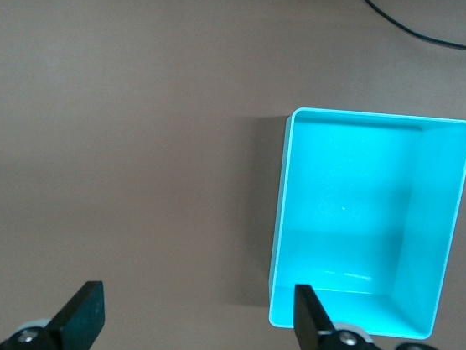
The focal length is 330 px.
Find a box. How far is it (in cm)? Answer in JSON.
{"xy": [364, 221], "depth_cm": 55.0}
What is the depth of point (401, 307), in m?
0.543
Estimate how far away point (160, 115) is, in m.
0.531
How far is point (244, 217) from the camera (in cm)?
55.5
